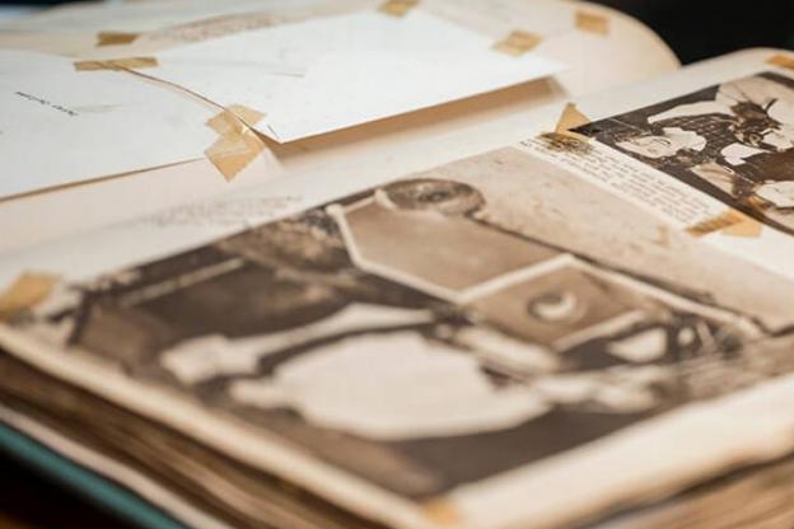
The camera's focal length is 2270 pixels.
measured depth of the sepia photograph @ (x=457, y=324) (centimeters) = 71
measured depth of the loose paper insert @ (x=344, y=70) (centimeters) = 89
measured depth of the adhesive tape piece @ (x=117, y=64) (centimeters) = 89
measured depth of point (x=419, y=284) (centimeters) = 73
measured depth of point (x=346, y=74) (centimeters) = 89
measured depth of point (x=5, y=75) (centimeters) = 88
